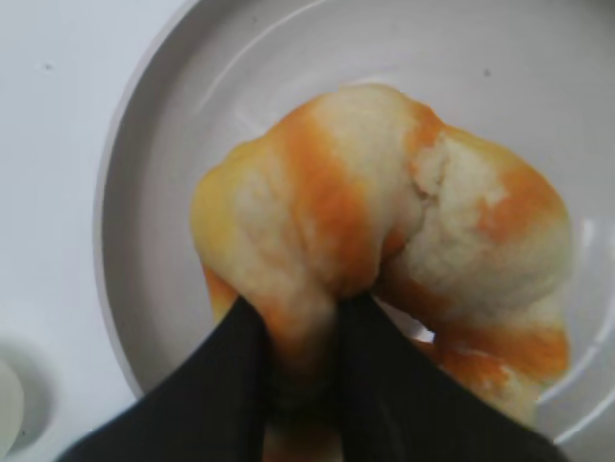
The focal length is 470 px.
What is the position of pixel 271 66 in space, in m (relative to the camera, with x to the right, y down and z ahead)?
(-0.014, -0.054, 0.174)

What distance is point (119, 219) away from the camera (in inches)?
7.03

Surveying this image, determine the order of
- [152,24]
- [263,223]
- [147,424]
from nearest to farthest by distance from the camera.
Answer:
[147,424], [263,223], [152,24]

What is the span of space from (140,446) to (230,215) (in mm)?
48

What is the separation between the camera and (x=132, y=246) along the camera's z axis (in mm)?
181

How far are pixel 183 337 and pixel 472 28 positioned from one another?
155 millimetres

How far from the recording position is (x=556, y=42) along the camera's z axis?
163 millimetres

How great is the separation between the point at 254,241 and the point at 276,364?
2.7cm

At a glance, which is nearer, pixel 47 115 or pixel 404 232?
pixel 404 232

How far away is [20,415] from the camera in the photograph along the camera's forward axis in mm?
185

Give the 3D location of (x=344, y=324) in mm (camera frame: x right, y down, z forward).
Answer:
(7, 23, 95)

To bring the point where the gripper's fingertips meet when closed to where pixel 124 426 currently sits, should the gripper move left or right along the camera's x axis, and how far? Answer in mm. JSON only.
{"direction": "left", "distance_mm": 23}

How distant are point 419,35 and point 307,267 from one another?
0.364 ft

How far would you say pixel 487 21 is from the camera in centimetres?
16.5

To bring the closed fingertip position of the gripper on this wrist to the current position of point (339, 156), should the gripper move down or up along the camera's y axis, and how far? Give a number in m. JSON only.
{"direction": "up", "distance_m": 0.037}

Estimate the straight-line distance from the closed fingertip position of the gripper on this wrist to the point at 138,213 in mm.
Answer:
91

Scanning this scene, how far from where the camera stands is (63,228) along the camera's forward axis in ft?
0.598

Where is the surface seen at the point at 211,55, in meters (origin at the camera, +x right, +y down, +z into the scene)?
(-0.036, -0.058, 0.173)

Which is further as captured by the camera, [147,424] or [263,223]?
[263,223]

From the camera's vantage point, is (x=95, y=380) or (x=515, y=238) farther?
(x=95, y=380)

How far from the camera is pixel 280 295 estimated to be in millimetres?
92

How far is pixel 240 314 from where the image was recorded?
0.096 metres

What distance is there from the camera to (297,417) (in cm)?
10.9

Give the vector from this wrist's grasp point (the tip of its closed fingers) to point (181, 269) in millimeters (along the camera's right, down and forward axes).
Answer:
(-48, -4, 60)

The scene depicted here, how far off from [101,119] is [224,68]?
0.165ft

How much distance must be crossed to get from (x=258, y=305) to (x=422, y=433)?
4.5cm

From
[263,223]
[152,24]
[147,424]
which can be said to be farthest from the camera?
[152,24]
